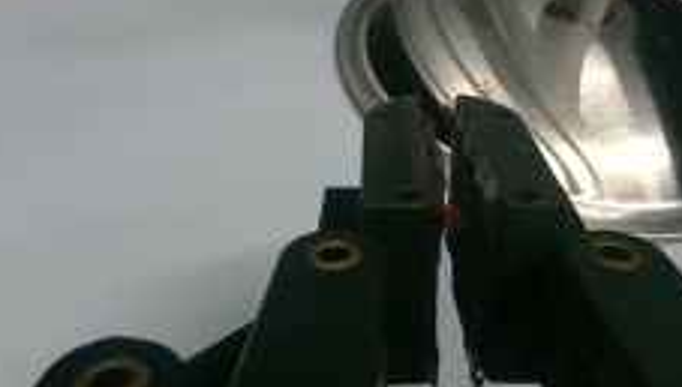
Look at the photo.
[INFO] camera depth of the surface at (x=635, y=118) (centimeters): 18.0
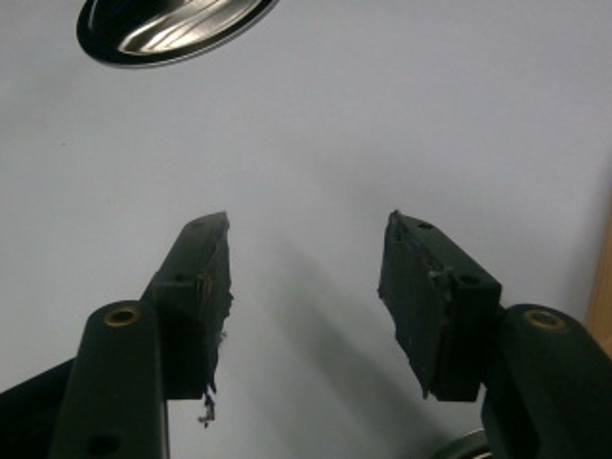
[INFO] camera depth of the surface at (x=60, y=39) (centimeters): 26.4
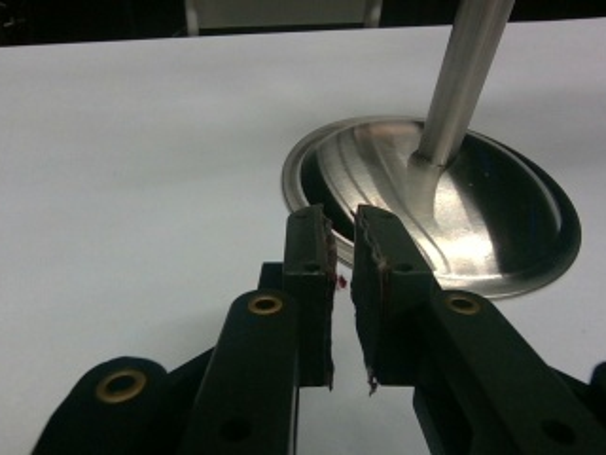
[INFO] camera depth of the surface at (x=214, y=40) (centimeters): 35.8
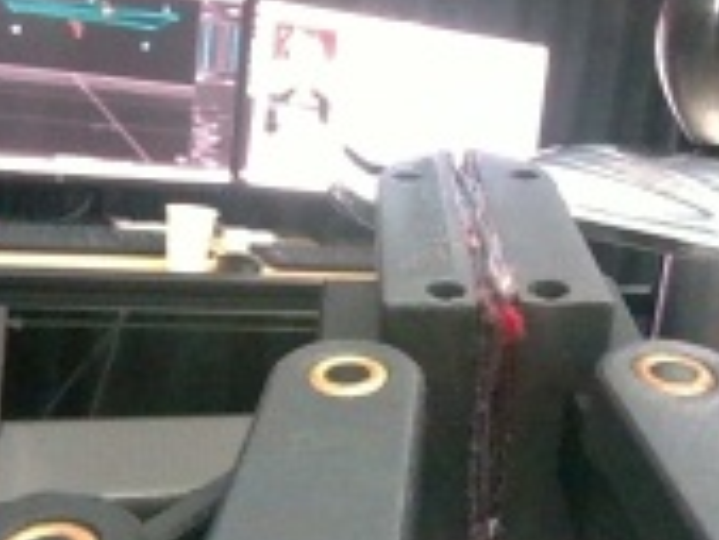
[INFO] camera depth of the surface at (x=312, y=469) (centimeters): 6.4
